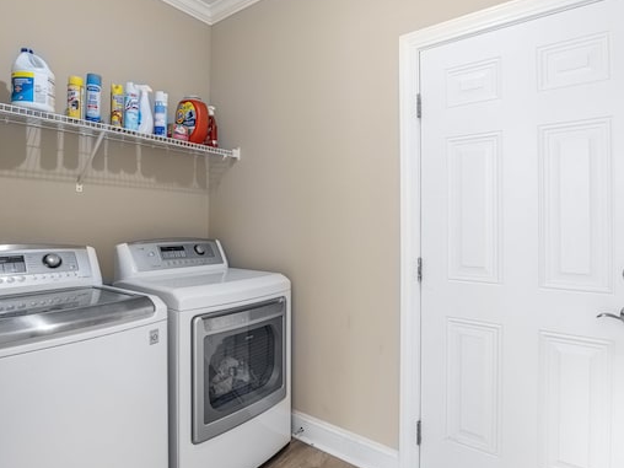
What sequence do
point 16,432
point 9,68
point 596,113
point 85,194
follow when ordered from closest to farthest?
point 16,432, point 596,113, point 9,68, point 85,194

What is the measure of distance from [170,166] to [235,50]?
2.90ft

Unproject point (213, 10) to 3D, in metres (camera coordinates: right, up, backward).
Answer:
(-0.68, 1.54, -2.58)

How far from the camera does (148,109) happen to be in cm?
203

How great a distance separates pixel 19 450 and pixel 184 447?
2.07ft

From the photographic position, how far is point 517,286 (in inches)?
62.6

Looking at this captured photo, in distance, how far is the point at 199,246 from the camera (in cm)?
226

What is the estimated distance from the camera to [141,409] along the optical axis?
1394 mm

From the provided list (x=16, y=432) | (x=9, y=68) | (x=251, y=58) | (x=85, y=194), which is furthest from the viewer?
(x=251, y=58)

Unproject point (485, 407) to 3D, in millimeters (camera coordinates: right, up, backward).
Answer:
(715, -716, -1664)

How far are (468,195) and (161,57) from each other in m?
1.99

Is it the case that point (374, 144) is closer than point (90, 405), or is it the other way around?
point (90, 405)

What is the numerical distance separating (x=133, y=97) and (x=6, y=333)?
1324 millimetres

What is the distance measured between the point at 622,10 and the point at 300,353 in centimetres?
201

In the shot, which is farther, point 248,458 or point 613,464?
point 248,458

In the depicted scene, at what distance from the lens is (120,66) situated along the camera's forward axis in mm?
2142

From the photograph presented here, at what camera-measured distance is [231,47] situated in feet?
8.31

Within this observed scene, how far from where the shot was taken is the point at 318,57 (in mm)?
2100

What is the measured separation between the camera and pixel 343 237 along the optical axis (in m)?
2.02

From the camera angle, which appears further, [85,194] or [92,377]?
[85,194]

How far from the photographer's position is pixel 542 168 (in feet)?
5.00

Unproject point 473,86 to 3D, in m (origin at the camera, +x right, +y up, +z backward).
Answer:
(0.68, 0.62, -1.66)

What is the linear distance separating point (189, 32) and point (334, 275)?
1891 mm
